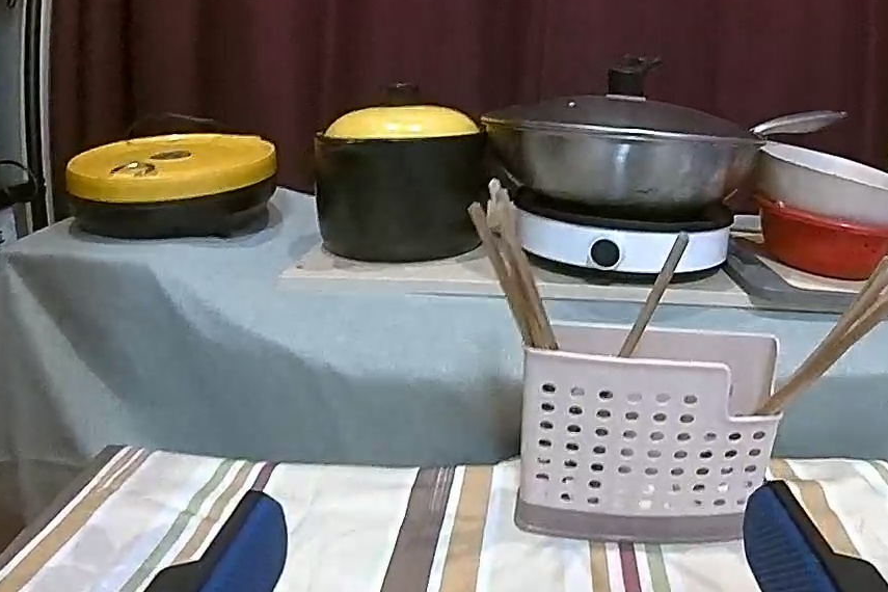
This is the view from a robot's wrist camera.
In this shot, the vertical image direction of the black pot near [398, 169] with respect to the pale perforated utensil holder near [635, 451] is up.
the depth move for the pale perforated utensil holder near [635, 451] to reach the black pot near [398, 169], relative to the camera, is farther
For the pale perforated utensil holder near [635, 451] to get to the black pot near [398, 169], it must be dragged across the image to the left.
